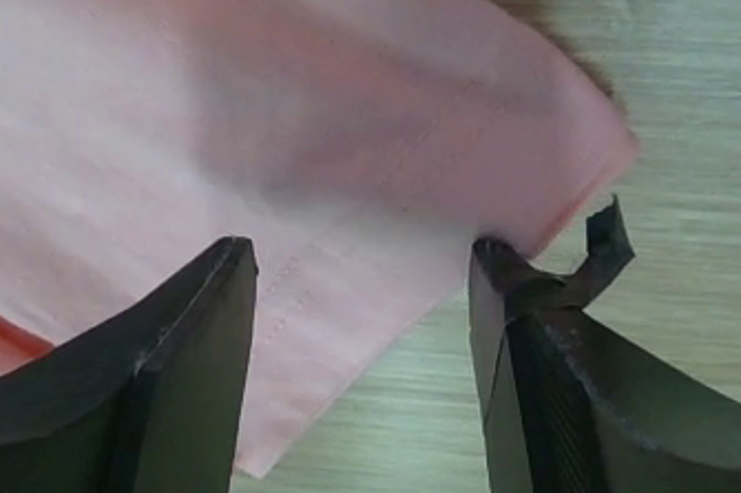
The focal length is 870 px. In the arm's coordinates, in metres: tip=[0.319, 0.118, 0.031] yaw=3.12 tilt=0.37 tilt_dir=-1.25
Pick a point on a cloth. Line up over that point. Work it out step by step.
Cloth: at (21, 29)
Where the gripper would land: (371, 203)
Gap right in the picture ≈ -0.065 m
Gap up in the picture ≈ 0.031 m
Picture right, in the arm's axes = (cos(yaw), sin(yaw)) = (cos(3.12), sin(3.12)) = (-1.000, 0.022)
Picture up, in the arm's axes = (-sin(yaw), cos(yaw)) = (-0.022, -1.000)
Move = gap right · picture right + gap up · picture up = -0.065 · (-1.000, 0.022) + 0.031 · (-0.022, -1.000) = (0.064, -0.032) m
Goal = tip + move = (0.319, 0.118) + (0.064, -0.032) = (0.383, 0.086) m
Distance to move = √(0.064² + (-0.032)²) = 0.072 m
Lined up before moving (within 0.02 m)? 0.072 ≥ 0.02, so no
